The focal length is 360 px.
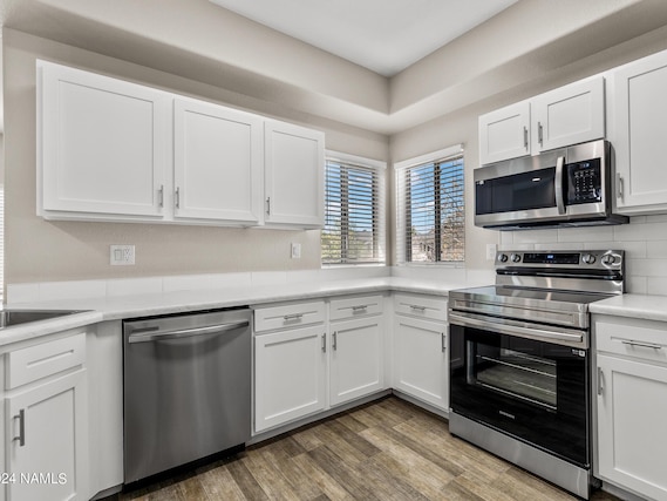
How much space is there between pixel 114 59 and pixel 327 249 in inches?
82.5

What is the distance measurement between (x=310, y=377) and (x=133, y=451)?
104cm

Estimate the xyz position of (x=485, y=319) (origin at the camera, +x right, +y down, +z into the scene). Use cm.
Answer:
(91, 41, 211)

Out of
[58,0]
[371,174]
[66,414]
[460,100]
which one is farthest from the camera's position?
[371,174]

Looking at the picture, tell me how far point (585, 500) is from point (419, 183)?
2.67 metres

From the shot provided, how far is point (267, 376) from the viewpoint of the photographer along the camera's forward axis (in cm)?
225

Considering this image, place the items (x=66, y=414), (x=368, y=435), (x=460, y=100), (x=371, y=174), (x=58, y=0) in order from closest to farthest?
(x=66, y=414)
(x=58, y=0)
(x=368, y=435)
(x=460, y=100)
(x=371, y=174)

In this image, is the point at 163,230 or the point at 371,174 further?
the point at 371,174

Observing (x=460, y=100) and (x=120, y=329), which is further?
(x=460, y=100)

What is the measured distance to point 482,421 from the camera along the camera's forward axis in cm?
214

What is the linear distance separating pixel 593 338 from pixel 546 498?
2.66ft

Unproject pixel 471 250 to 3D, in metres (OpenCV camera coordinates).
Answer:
(1.16, 0.00, 2.96)

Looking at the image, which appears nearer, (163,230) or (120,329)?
(120,329)

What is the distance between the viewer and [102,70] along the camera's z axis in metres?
2.34

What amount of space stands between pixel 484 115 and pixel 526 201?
28.1 inches

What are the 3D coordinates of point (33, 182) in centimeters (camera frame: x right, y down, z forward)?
(-171, -39, 214)

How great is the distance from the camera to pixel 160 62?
2417 millimetres

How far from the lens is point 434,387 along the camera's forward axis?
253cm

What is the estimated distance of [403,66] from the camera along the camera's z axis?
305cm

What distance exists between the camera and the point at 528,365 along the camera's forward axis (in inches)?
76.3

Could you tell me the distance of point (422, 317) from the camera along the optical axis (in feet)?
8.58

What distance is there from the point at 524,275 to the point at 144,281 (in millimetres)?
2595

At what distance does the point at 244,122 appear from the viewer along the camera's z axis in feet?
8.24
